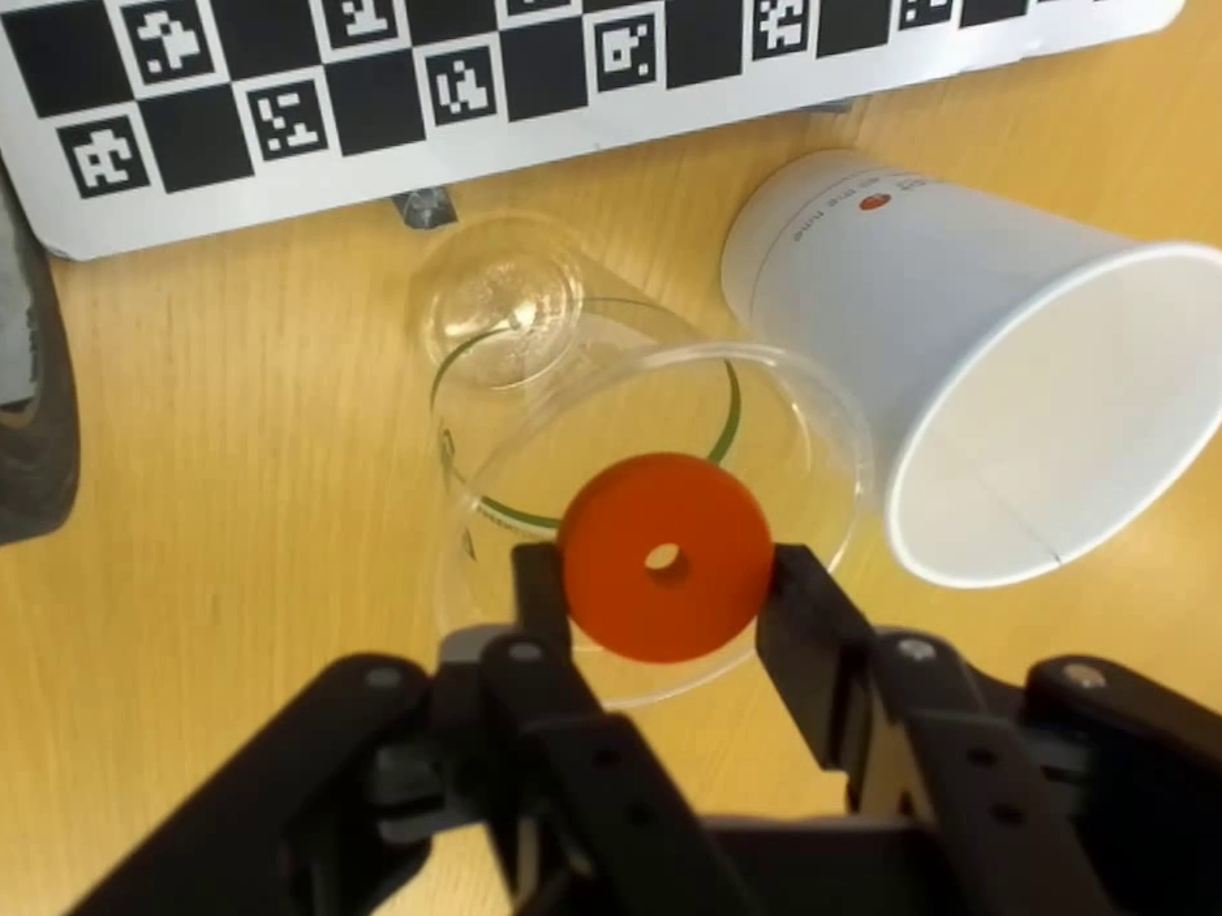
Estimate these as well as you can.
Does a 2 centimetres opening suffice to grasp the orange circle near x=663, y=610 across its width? no
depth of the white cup Depth: 24.5 centimetres.
